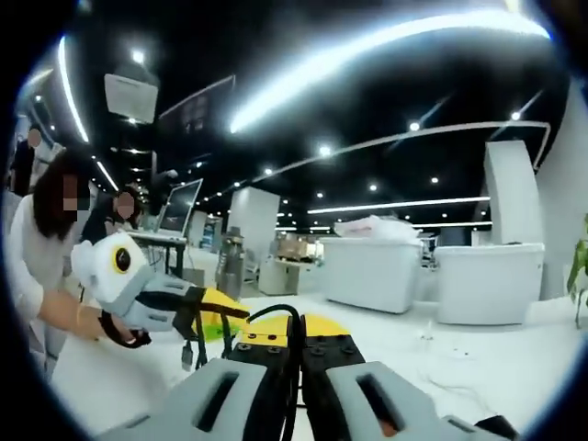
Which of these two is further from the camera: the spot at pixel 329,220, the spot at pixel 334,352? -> The spot at pixel 329,220.
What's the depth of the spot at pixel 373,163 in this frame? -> 3.74 m.
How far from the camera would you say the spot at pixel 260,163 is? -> 4.19 m.
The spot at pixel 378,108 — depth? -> 2.28 m.
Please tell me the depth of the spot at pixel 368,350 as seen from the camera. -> 0.32 m.
